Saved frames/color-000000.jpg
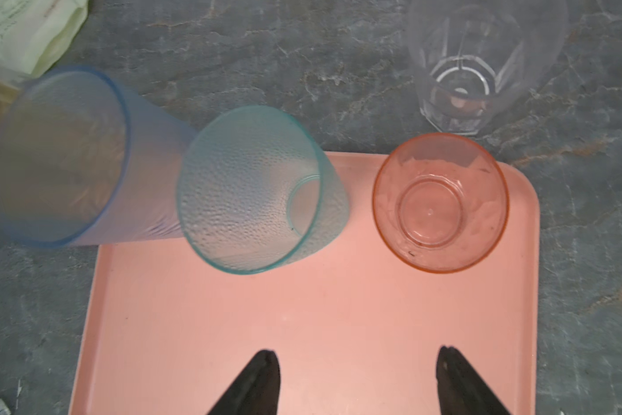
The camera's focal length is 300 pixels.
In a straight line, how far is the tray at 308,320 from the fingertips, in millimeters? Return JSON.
{"answer_mm": 166}
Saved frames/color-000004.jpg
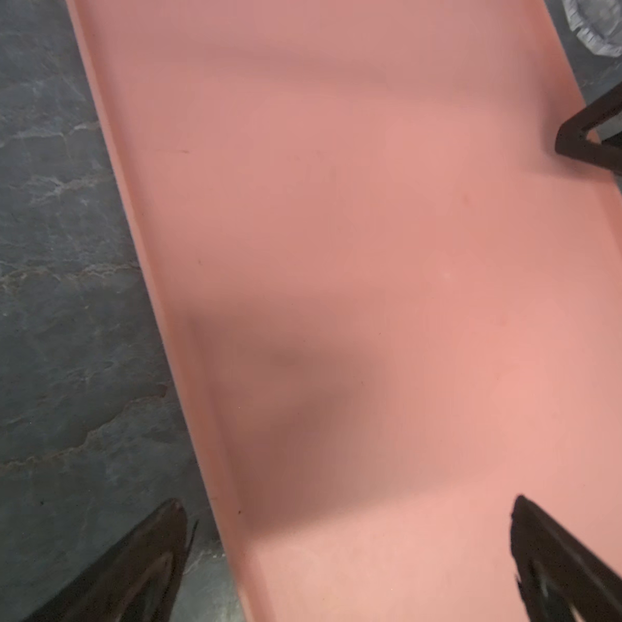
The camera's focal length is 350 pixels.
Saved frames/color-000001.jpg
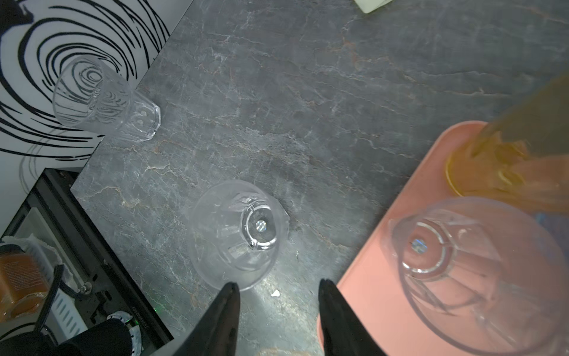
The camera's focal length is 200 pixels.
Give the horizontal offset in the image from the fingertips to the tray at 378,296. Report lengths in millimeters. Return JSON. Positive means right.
{"right_mm": 106}
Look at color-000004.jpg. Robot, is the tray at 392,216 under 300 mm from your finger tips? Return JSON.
{"answer": true}
